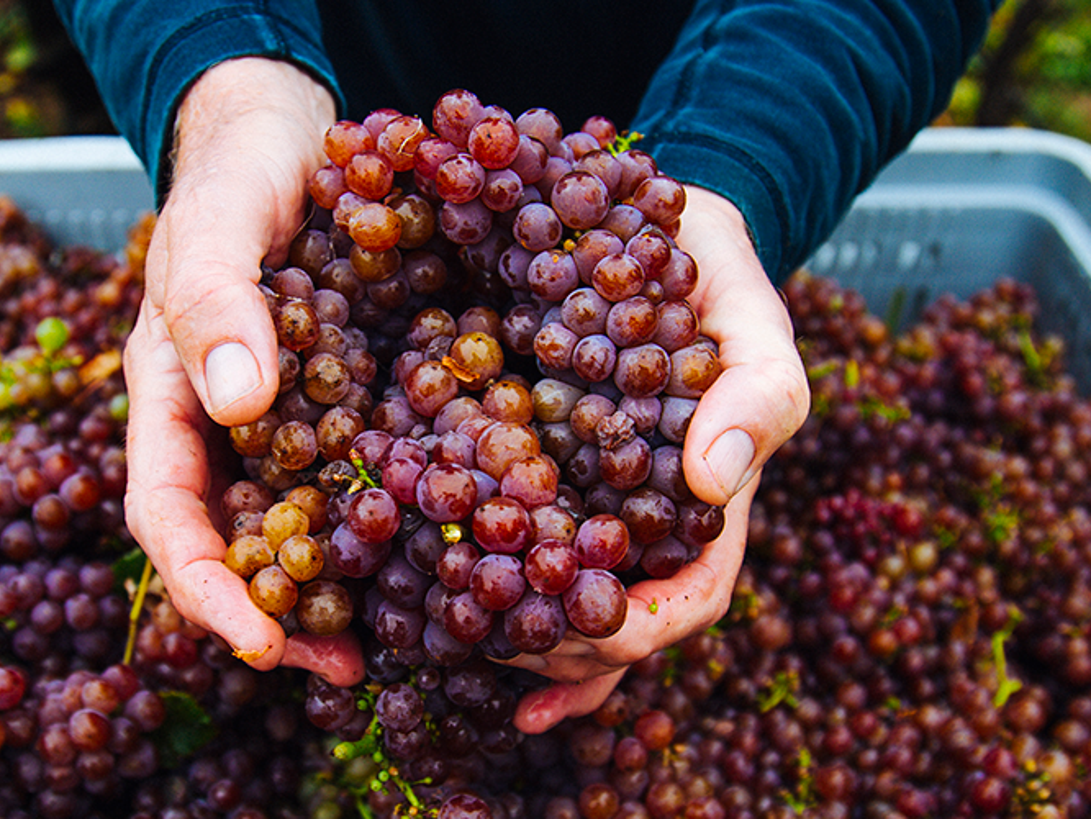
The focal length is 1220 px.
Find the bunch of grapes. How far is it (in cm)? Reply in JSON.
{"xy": [470, 405], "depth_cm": 40.0}
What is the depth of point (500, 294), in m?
0.45
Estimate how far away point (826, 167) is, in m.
0.54
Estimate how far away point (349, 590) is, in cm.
40.7
